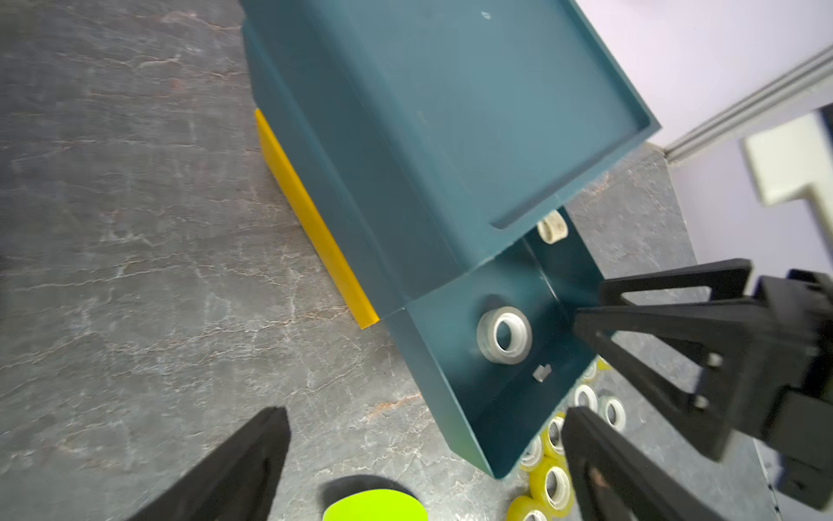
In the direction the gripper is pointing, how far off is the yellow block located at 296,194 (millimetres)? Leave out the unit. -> 195
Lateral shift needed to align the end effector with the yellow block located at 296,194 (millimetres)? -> left: 111
